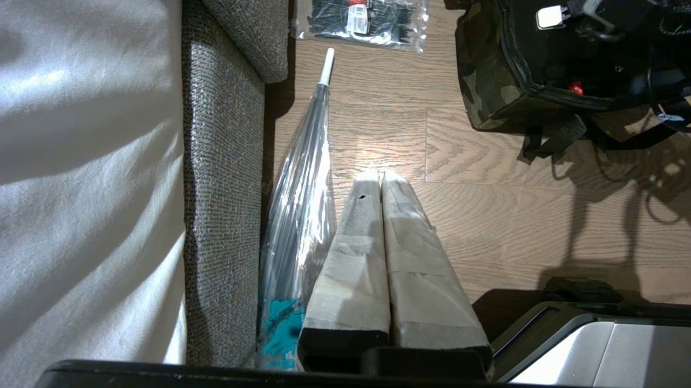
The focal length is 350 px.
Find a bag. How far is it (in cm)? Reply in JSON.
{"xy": [543, 77], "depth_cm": 45.1}
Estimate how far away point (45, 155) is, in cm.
16.0
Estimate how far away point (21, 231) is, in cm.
15.2
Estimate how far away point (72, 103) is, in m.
0.17
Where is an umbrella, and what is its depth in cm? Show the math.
Position in the image: (300, 221)
Edges: (271, 203), (335, 216)
Size in pixels = sqrt((335 - 271)**2 + (216 - 203)**2) = 65 px
Real size ~ 10.7 cm
Distance from the camera = focal length * real size / size in pixels = 350 * 10.7 / 65 = 57.6 cm
